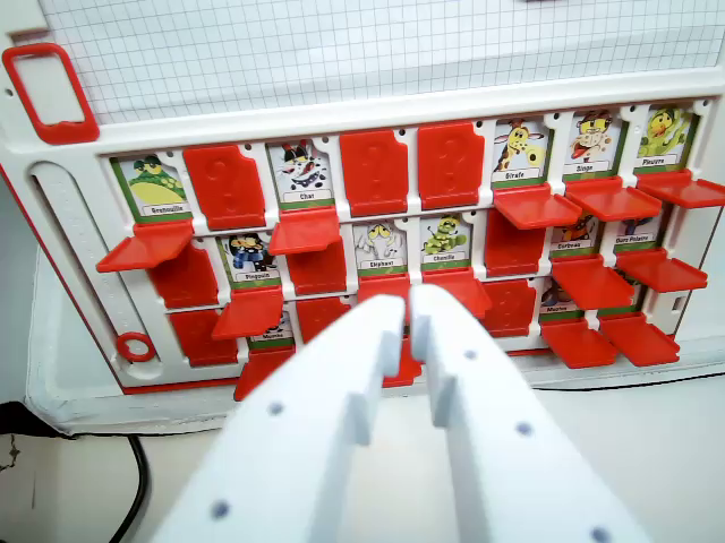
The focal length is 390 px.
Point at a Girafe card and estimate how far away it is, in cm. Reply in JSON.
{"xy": [520, 151], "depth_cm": 17.4}
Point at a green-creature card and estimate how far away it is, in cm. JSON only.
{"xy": [666, 135], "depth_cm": 17.3}
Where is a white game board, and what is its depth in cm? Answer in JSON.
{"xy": [374, 111], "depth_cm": 15.5}
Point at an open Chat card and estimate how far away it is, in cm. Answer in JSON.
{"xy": [299, 173], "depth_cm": 17.4}
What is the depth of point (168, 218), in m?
0.177
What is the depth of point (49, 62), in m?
0.140
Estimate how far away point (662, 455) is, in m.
0.214
